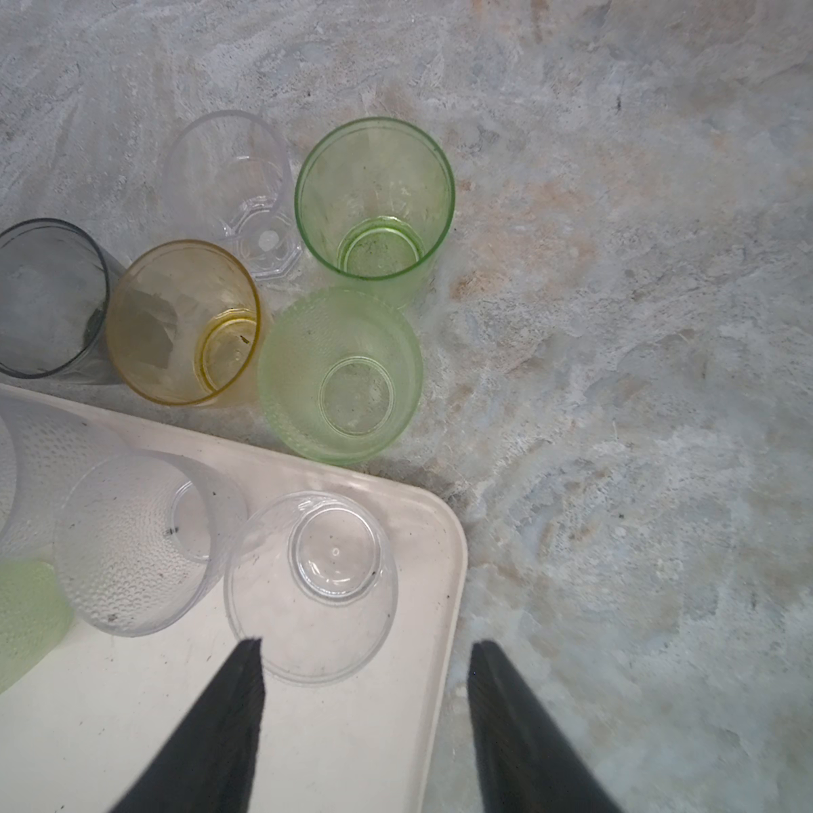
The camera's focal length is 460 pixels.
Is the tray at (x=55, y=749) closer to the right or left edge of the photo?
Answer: left
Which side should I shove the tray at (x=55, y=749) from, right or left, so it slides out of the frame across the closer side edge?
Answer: right
